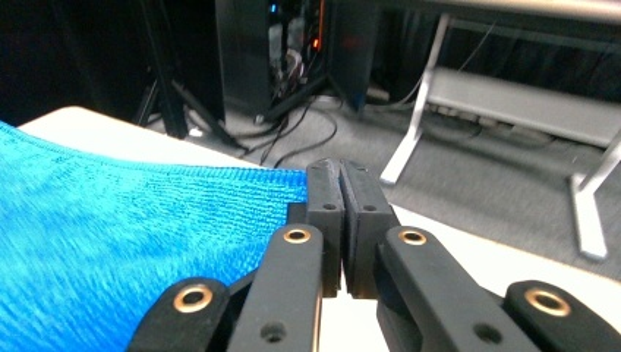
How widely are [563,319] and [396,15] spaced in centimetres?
183.0

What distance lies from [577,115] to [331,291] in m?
1.53

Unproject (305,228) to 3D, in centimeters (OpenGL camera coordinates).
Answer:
(-0.1, -1.2, -7.6)

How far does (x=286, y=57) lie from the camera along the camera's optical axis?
1.68 m

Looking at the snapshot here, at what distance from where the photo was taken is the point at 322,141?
1.58m

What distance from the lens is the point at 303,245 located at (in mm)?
69

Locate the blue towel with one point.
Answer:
[116, 242]

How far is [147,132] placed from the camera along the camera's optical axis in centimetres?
47.1

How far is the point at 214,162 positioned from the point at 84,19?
110.1 centimetres

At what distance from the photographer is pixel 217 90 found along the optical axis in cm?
144.1

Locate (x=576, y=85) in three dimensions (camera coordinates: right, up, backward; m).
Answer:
(1.186, 0.404, -1.399)

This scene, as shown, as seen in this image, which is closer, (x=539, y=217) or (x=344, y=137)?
(x=539, y=217)

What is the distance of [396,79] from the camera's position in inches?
70.72

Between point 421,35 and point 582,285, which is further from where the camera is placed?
point 421,35

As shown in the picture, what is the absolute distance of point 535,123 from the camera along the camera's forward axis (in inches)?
50.74

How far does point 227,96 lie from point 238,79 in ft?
0.41

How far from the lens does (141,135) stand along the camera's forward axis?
46.6 centimetres

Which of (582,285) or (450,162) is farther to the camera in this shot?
(450,162)
